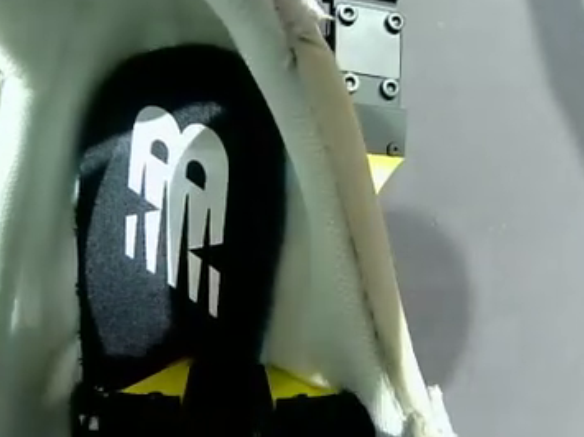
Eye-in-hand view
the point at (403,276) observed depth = 143 millimeters
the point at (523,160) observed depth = 156 millimeters
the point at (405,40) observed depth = 149 millimeters
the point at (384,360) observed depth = 71 millimeters
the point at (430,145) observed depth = 148 millimeters
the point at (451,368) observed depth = 146 millimeters
